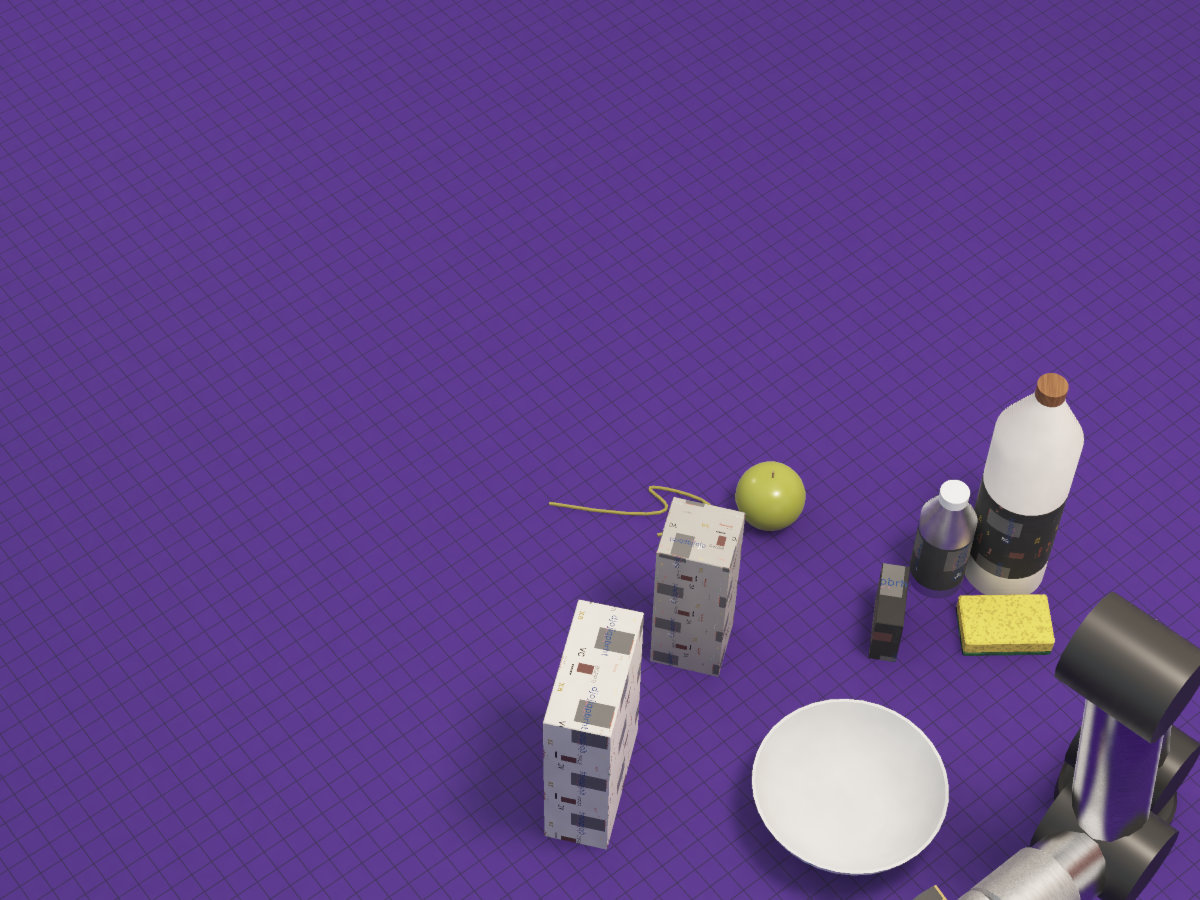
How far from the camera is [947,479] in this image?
2504mm

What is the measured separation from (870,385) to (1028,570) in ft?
1.063

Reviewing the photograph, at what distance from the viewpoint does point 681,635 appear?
7.555 feet

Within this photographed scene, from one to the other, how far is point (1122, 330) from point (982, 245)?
19.9 centimetres

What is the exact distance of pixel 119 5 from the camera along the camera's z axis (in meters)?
2.946

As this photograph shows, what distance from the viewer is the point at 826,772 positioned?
227.6 centimetres

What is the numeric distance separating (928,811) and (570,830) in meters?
0.351

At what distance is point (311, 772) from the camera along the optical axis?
2.274 m

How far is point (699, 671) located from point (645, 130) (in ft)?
2.585

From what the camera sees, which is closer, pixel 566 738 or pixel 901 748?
pixel 566 738

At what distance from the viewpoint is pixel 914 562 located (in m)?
2.391

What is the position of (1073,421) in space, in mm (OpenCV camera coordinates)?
(465, -28, 2224)

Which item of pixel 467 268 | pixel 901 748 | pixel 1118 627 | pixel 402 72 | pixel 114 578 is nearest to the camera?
pixel 1118 627

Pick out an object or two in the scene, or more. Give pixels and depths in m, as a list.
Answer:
- bottle (943,542): 2.328 m
- sponge (1004,625): 2.360 m

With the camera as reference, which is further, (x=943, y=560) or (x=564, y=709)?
(x=943, y=560)

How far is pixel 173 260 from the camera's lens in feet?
8.801

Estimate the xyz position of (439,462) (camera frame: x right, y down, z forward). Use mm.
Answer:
(-178, 14, 2509)

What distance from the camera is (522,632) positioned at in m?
2.377
